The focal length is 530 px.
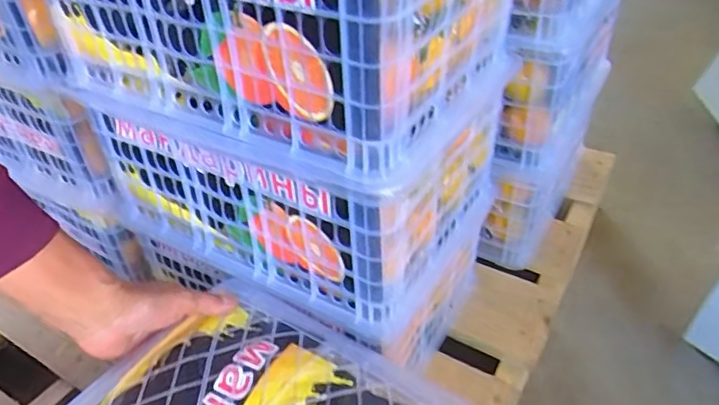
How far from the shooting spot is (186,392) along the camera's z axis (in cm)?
46.2

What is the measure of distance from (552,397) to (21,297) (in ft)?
2.196

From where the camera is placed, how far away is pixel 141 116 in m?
0.523

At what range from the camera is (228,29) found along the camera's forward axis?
0.400 meters

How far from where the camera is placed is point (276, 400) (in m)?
0.443

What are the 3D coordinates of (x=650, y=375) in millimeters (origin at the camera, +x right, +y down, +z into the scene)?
(419, 250, 768)

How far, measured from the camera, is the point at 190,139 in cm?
50.8

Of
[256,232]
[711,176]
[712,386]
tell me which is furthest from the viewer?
[711,176]

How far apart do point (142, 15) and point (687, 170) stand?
103.4 centimetres

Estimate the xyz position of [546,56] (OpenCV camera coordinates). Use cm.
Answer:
(20.2, -15.8, 57.4)

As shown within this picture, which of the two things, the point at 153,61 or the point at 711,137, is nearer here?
the point at 153,61

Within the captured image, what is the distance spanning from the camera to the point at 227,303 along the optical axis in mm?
546

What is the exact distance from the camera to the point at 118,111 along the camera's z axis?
535mm

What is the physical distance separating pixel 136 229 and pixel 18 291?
0.833 ft

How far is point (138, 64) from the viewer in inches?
19.38

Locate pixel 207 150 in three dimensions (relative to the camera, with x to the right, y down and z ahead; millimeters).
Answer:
(-144, -49, 503)

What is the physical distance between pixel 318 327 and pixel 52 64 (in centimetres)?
40.5

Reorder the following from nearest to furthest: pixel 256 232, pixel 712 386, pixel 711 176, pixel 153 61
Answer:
pixel 153 61, pixel 256 232, pixel 712 386, pixel 711 176

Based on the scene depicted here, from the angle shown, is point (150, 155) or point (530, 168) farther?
point (530, 168)

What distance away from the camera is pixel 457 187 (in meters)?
0.565

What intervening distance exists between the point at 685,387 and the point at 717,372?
47 mm

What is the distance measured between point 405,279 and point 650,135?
83.5 cm

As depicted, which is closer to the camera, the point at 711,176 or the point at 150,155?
the point at 150,155
